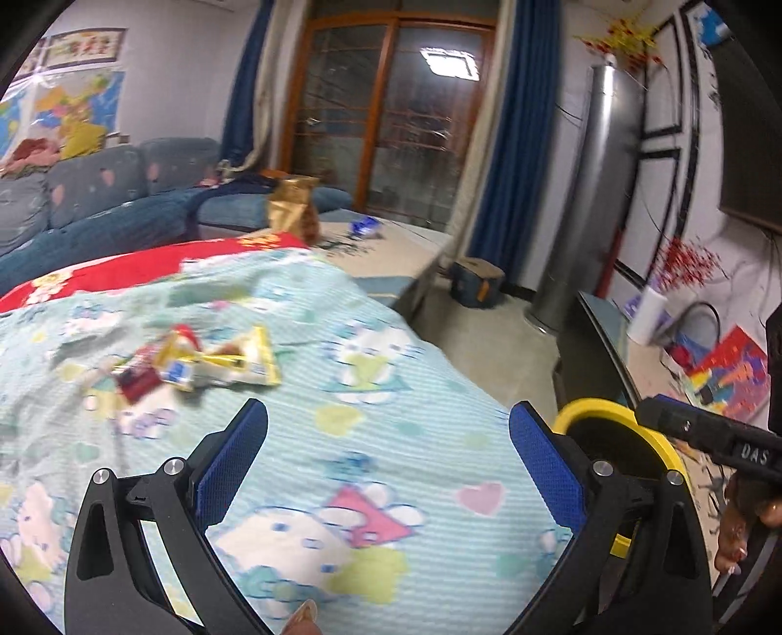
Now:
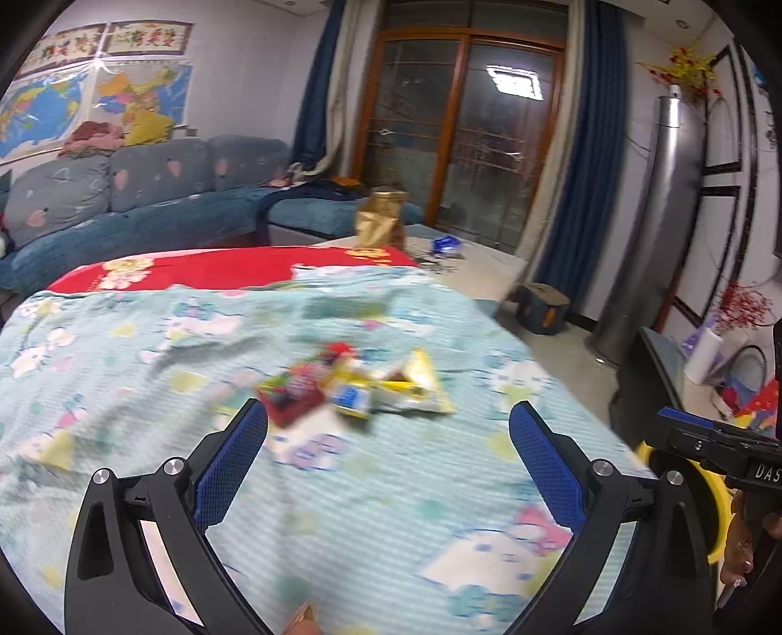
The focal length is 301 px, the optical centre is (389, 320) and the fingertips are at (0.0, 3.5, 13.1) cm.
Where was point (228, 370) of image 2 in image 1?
[100, 358]
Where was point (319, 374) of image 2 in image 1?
[155, 353]
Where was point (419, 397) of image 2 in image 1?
[240, 370]
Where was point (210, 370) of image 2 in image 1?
[90, 360]
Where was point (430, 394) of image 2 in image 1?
[252, 366]
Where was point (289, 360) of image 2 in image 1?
[142, 344]
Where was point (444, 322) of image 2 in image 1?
[304, 297]
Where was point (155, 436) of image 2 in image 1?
[45, 417]
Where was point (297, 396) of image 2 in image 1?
[136, 374]
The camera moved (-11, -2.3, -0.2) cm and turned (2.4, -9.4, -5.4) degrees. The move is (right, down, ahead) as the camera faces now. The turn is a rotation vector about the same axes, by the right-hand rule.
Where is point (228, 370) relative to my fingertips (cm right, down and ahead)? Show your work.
Same point in image 1: (100, 358)
Lens distortion: too large to triangulate
Depth by eye ≈ 23.1 cm
Right of the camera ≈ -13.9 cm
Down from the camera ≈ 4.3 cm
From the fingertips = (right, down, depth) − fingertips = (-13.9, 4.3, 23.1) − (0.0, 3.5, 13.1) = (-13.9, 0.8, 10.0) cm
Is that point where the fingertips would close? no
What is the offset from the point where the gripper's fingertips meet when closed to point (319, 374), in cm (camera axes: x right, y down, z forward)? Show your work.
Same point in image 1: (155, 353)
Lens distortion: too large to triangulate
Depth by eye ≈ 22.7 cm
Right of the camera ≈ -5.4 cm
Down from the camera ≈ 4.2 cm
From the fingertips = (right, down, depth) − fingertips = (-5.4, 4.2, 22.7) − (0.0, 3.5, 13.1) = (-5.4, 0.7, 9.6) cm
Is that point where the fingertips would close? no
